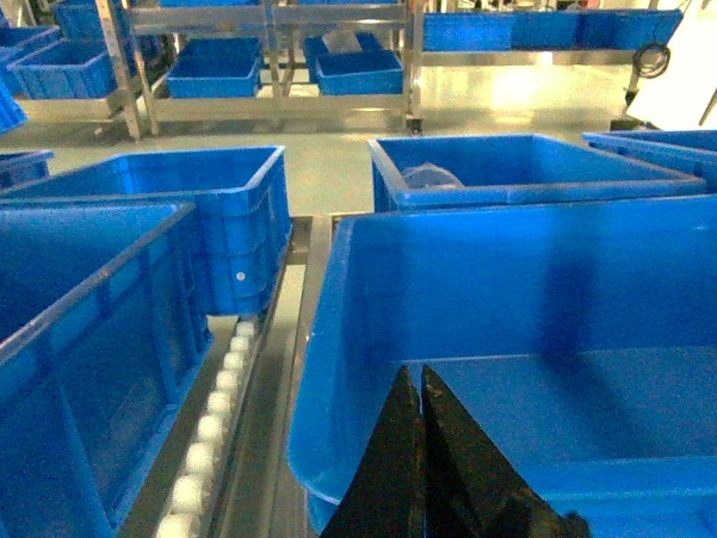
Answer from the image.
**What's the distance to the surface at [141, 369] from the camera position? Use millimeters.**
391 mm

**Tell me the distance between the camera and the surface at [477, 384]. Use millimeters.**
464 mm

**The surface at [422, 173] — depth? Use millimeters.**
762 mm

